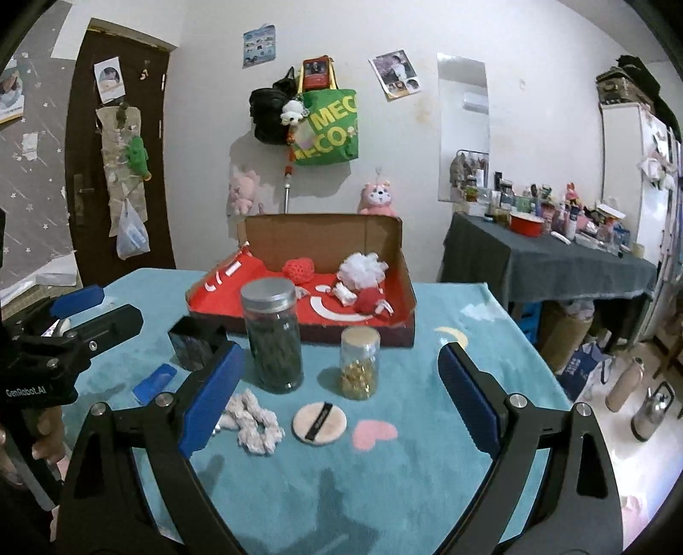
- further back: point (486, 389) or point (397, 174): point (397, 174)
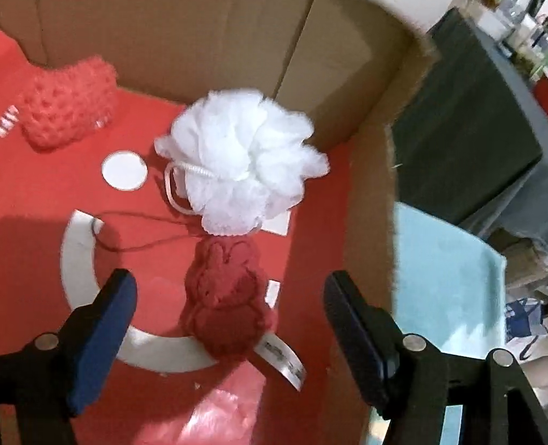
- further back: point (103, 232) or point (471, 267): point (471, 267)
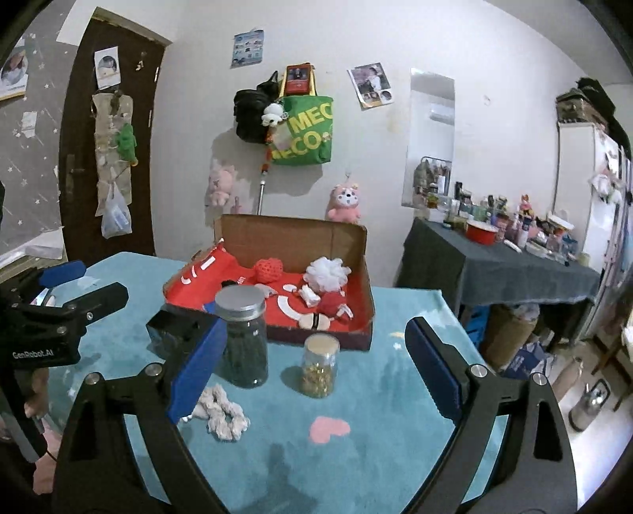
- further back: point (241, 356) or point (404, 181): point (404, 181)
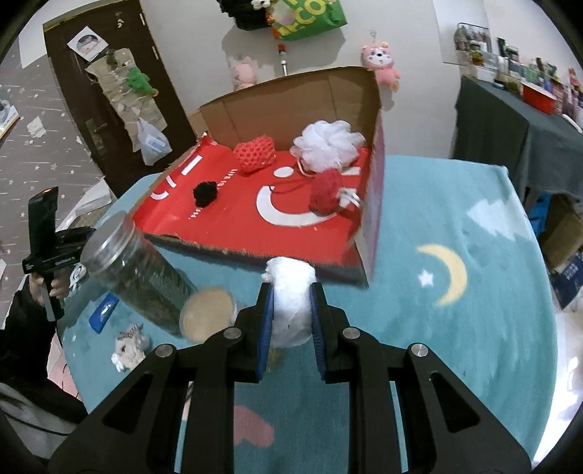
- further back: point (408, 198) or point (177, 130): point (177, 130)
